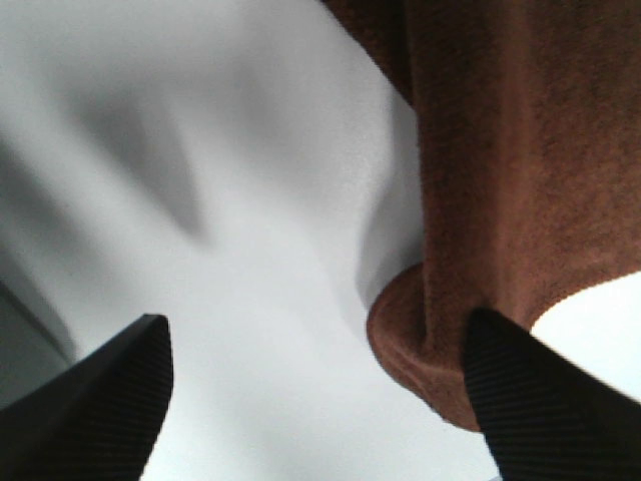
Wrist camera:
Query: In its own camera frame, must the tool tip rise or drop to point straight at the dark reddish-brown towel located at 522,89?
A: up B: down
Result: A
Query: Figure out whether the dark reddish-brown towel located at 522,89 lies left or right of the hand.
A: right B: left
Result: A
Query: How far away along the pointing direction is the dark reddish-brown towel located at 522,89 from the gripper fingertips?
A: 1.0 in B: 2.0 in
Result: A
